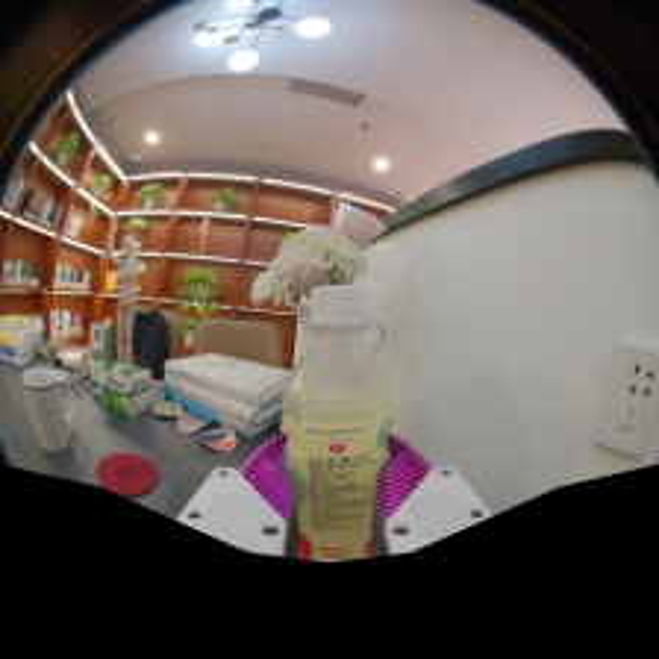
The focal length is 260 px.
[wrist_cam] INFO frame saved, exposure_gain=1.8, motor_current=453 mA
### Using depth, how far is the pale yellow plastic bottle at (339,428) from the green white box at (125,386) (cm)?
38.3 cm.

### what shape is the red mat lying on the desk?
Round and flat

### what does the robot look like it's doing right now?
It seems to be grasping or moving a bottle of pale yellow liquid at a desk.

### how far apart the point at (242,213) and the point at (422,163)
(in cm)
178.8 cm.

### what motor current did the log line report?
453 mA

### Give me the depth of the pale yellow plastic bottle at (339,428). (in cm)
9.8 cm.

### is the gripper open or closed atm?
It looks partly open, with its jaws around the bottle.

